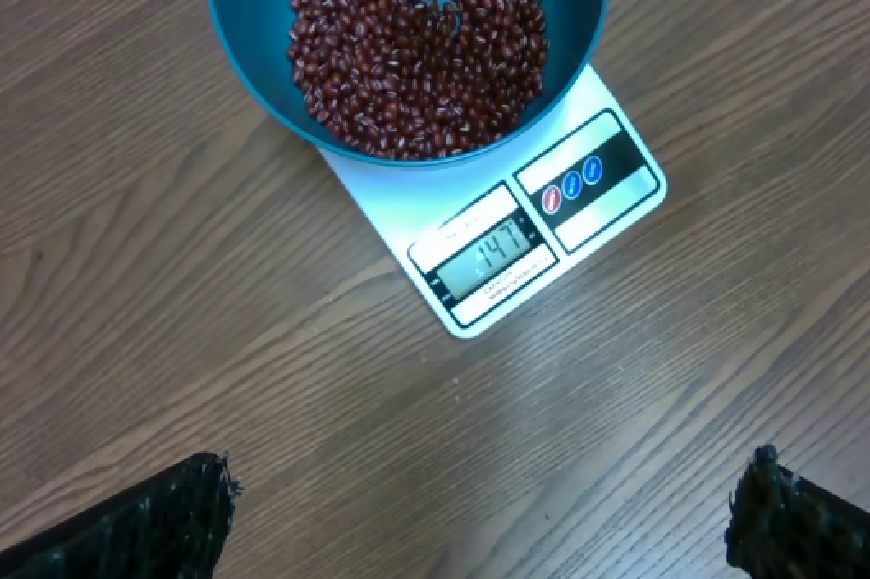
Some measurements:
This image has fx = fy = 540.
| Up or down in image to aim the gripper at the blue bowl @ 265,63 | up |
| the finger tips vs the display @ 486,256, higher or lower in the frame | lower |
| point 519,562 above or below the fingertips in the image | below |
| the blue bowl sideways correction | 4 inches to the left |
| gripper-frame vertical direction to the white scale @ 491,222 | down |
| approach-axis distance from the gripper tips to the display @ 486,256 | 8 inches |
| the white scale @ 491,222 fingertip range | 9 inches |
